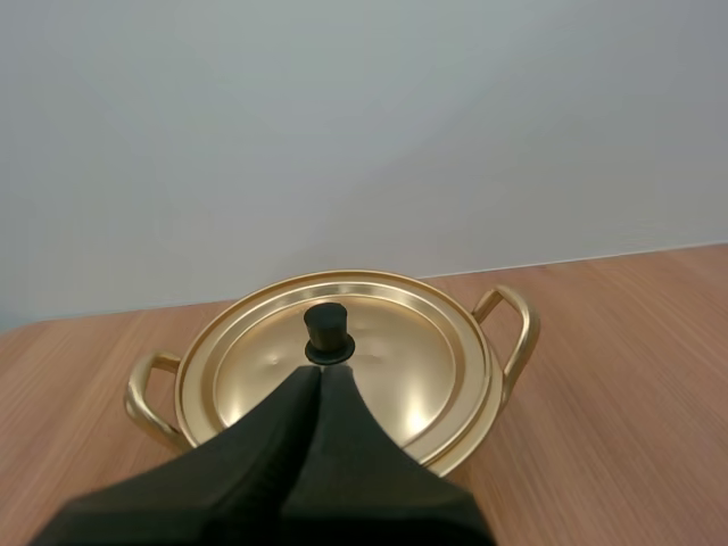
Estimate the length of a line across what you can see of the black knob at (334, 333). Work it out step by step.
Real size ≈ 2.1 cm
Opposite edges: (309, 334), (349, 333)
Size in pixels = √((349 - 309)² + (334 - 333)²) = 40 px
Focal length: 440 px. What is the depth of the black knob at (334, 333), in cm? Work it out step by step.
Depth = focal length · real size / size in pixels = 440 · 2.1 / 40 = 23.1 cm
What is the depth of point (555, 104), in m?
0.373
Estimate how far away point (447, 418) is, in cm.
20.0
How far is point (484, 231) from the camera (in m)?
0.429
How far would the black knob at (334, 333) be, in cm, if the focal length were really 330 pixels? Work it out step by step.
Depth = focal length · real size / size in pixels = 330 · 2.1 / 40 = 17.3 cm
